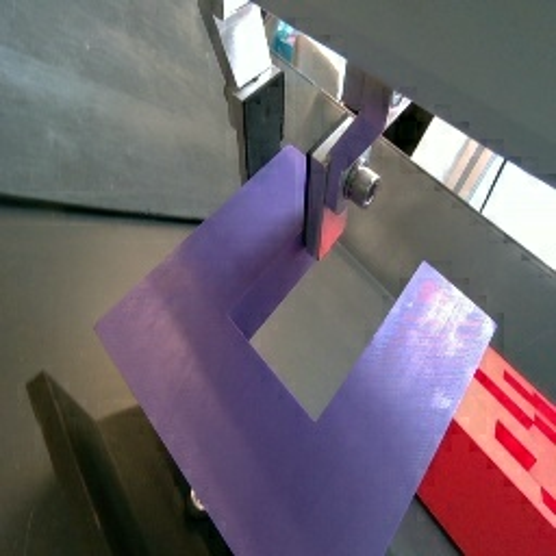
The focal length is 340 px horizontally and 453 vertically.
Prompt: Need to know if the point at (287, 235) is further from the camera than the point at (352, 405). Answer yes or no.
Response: Yes.

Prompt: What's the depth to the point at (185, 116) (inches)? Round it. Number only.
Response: 14

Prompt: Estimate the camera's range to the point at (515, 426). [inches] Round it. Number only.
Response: 10

